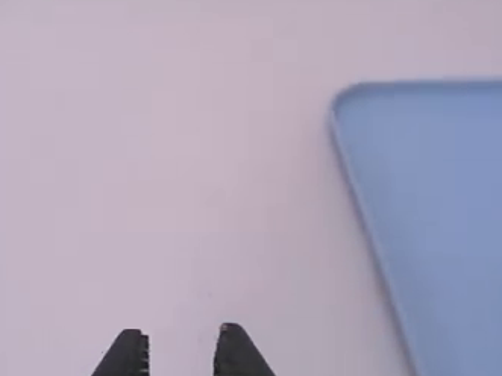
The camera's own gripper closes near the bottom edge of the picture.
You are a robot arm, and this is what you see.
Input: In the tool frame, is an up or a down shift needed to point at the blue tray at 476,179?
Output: Move the gripper down.
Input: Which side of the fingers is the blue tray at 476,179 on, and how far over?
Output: 6.7 inches to the right or so.
